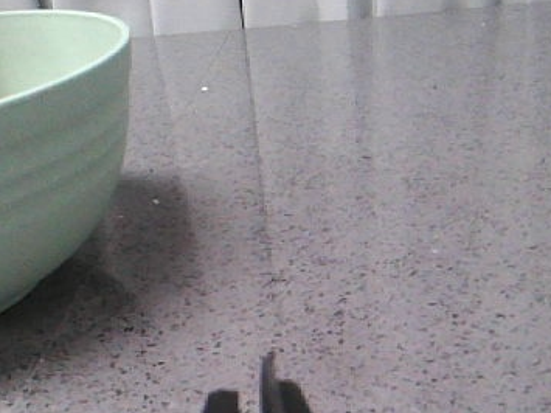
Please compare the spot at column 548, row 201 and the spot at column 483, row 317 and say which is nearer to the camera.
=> The spot at column 483, row 317.
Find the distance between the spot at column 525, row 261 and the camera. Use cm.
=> 30.9 centimeters.
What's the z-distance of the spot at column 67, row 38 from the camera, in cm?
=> 36.4 centimeters.
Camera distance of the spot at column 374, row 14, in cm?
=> 75.6 centimeters.
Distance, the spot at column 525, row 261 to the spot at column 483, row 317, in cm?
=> 4.6 centimeters.
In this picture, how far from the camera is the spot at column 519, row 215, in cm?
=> 34.7 centimeters.
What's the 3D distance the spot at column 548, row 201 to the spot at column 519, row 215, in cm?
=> 1.9 centimeters.
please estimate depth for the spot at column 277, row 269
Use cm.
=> 32.0 centimeters.
